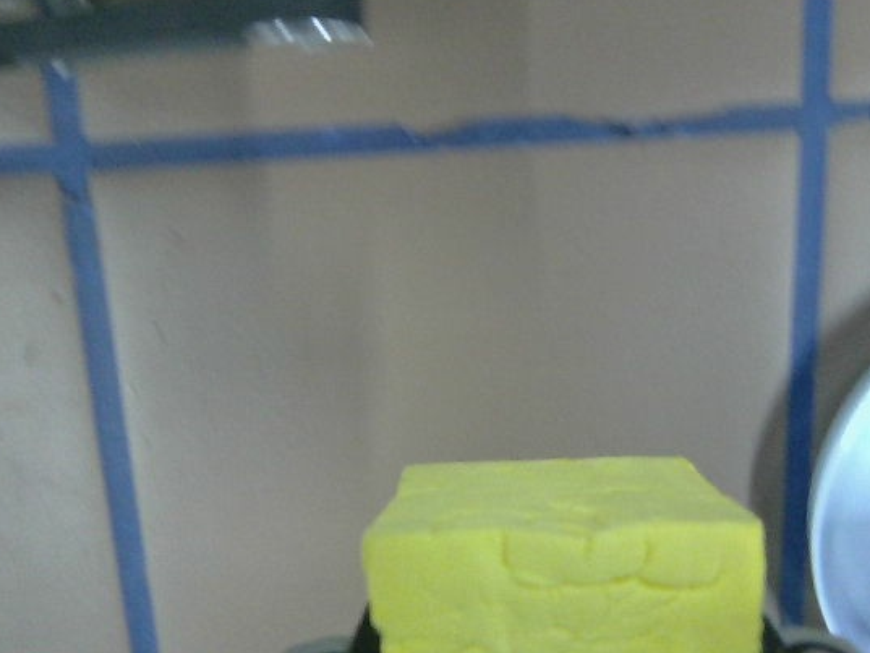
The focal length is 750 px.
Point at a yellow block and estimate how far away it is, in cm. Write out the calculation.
Position in the image: (569, 582)
Edge pixels: (366, 581), (763, 581)
Span in pixels = 763 - 366 = 397 px
Real span ≈ 6.0 cm
Distance = focal length * real span / span in pixels = 750 * 6.0 / 397 = 11.3 cm
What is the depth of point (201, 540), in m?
0.295
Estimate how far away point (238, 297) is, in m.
0.271
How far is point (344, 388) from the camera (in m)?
0.279
